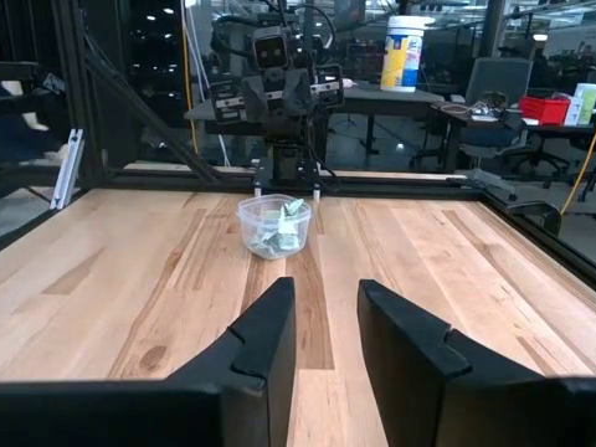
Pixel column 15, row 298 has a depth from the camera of 41 cm.
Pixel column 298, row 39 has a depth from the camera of 58 cm.
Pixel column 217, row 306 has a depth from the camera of 41 cm.
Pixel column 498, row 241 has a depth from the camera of 59 cm.
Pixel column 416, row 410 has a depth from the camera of 7 cm.
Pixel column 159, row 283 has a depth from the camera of 44 cm.
